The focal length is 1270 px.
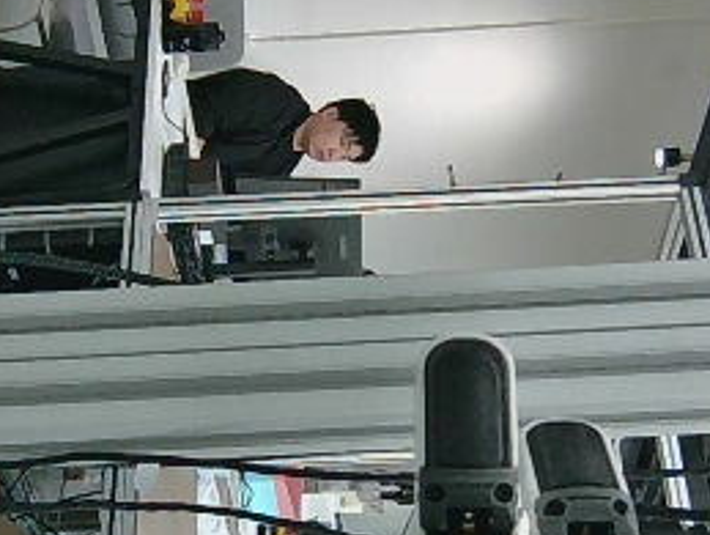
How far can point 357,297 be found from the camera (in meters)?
0.47

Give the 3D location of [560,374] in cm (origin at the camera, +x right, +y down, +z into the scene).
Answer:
(7.3, 3.8, 45.3)

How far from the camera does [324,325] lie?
18.13 inches

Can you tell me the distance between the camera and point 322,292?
0.47m

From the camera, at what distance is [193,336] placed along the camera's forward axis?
0.46 m

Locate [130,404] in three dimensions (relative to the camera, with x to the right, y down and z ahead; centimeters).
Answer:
(-8.0, 4.9, 44.9)

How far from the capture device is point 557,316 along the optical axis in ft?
1.50

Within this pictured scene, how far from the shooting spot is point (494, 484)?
0.694 ft

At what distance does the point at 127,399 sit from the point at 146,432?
14 millimetres

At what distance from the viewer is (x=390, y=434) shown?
45.2cm

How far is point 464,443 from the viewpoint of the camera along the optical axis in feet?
0.73

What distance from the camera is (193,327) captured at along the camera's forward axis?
463 millimetres

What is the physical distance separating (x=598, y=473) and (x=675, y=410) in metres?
0.23

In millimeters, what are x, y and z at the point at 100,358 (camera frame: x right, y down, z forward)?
(-92, 33, 457)
